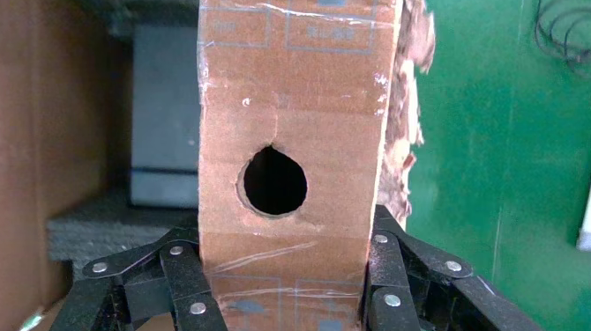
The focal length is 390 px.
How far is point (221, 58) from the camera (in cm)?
9.6
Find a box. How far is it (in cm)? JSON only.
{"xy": [297, 27], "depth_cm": 9.4}
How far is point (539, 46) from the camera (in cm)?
42.7
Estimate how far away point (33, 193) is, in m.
0.332
